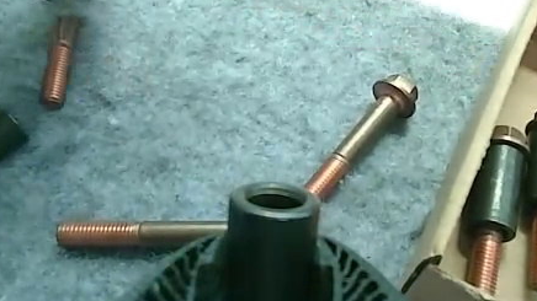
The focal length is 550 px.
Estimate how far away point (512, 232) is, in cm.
19.8
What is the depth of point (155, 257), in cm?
20.0
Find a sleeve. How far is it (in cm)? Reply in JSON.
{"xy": [274, 290], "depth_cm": 11.6}
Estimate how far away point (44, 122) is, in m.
0.227
